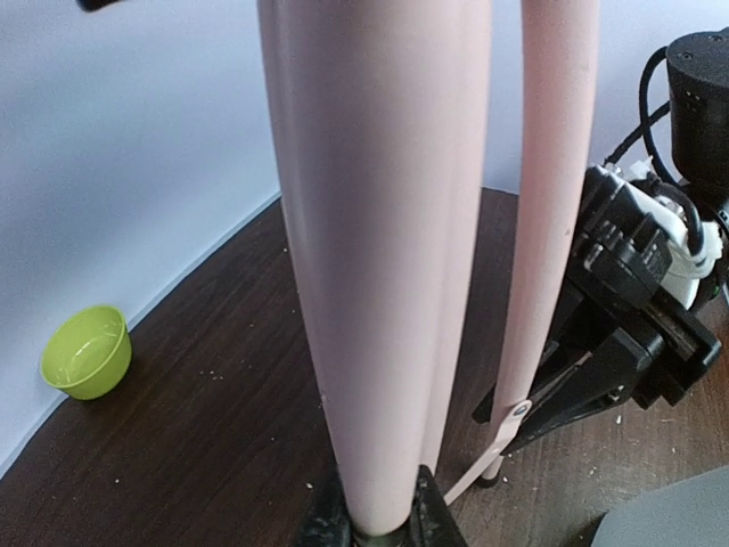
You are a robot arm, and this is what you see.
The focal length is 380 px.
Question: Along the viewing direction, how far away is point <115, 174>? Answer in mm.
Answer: Approx. 358 mm.

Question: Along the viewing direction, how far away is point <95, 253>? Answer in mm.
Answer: Approx. 358 mm.

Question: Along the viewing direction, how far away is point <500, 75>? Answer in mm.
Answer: Approx. 526 mm.

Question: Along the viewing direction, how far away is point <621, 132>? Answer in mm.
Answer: Approx. 488 mm.

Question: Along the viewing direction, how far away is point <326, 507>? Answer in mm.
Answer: Approx. 69 mm.

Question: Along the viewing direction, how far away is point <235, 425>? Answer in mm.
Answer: Approx. 306 mm.

